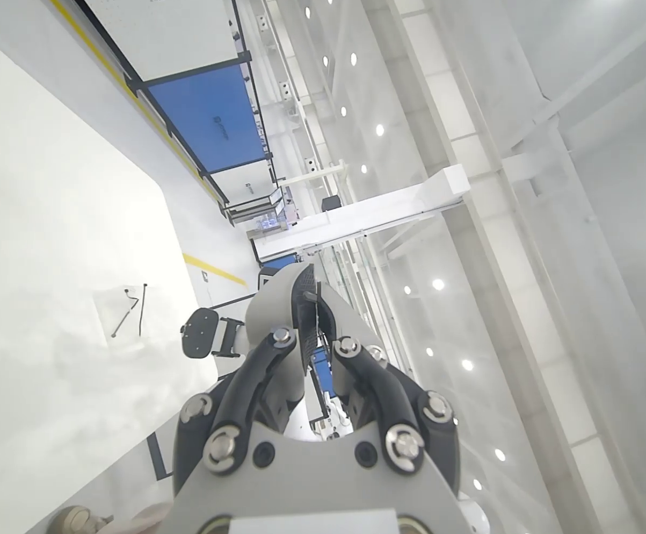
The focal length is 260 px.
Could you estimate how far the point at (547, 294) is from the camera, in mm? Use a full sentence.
The point at (547, 294) appears at a camera distance of 2802 mm.

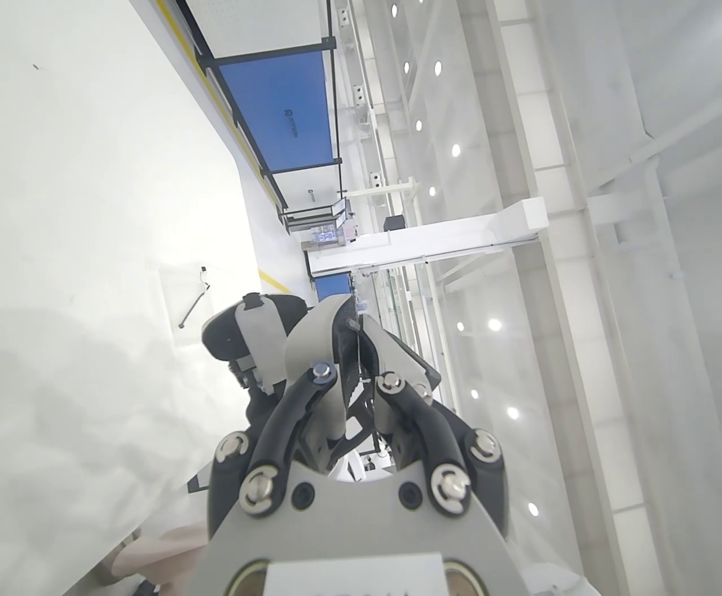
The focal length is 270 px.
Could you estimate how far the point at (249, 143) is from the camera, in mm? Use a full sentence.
The point at (249, 143) appears at a camera distance of 2441 mm.

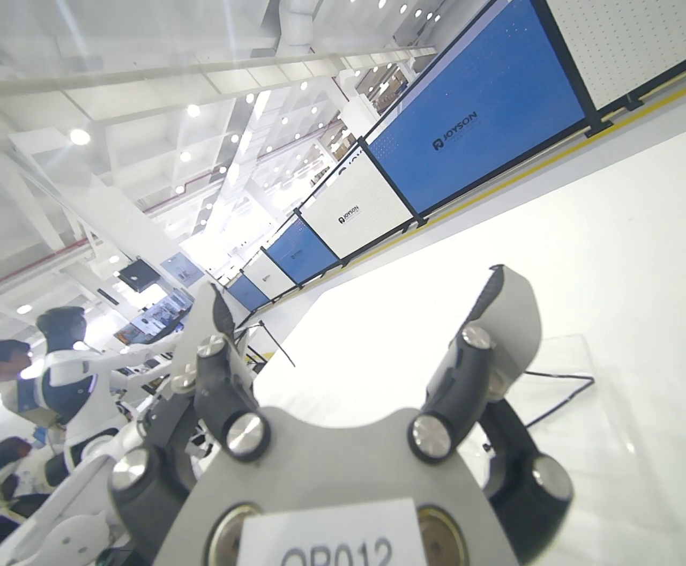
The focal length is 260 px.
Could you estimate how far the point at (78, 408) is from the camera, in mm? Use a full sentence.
The point at (78, 408) appears at a camera distance of 1195 mm.

